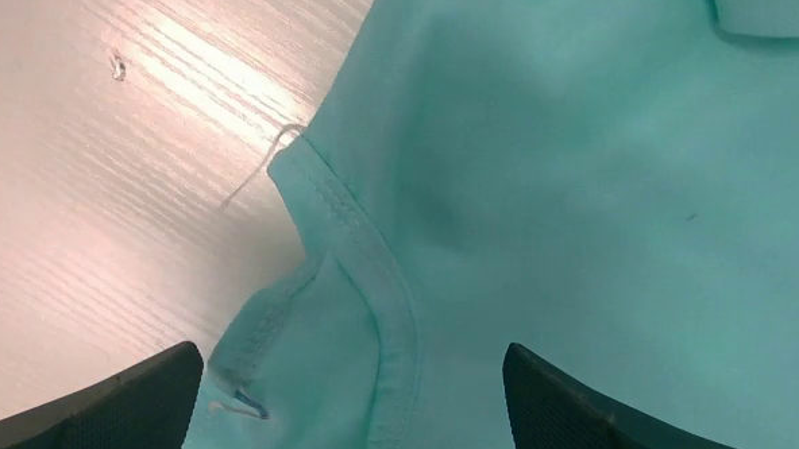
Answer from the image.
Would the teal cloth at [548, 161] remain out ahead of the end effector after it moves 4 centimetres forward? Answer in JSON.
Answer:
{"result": true}
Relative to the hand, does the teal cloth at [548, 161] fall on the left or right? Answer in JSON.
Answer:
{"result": "right"}
